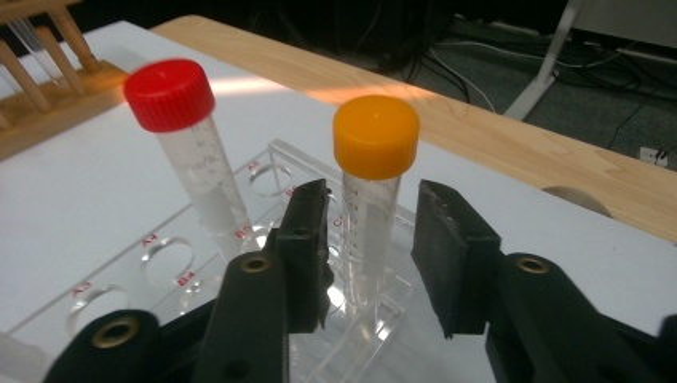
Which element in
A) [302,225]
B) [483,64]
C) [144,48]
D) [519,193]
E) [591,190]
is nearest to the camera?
[302,225]

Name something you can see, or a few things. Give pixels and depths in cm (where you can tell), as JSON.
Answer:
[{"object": "red-capped tube", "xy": [171, 94], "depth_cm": 8.4}, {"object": "orange-capped tube", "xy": [376, 134], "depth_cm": 7.8}, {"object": "clear rack", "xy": [120, 265]}]

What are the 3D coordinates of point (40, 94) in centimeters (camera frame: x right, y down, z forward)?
(-23.8, -7.7, 27.6)

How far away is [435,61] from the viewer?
162.8 cm

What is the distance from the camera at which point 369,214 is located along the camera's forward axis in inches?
3.80

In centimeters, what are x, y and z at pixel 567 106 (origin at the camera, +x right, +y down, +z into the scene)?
(89.4, -33.1, 134.2)

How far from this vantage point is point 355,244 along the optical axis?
10.8cm

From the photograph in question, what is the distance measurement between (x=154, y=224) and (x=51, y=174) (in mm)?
107

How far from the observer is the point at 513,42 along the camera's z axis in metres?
1.691

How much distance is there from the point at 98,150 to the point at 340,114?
0.267 metres

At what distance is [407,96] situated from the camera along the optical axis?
13.39 inches

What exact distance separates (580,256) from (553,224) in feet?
0.076

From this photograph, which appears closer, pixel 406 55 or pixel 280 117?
pixel 280 117

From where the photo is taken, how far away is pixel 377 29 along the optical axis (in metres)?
1.377

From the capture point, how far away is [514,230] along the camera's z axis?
20.3cm

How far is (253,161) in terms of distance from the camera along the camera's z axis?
0.489ft

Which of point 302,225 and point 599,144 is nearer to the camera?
point 302,225

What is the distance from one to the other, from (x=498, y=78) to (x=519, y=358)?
1663mm
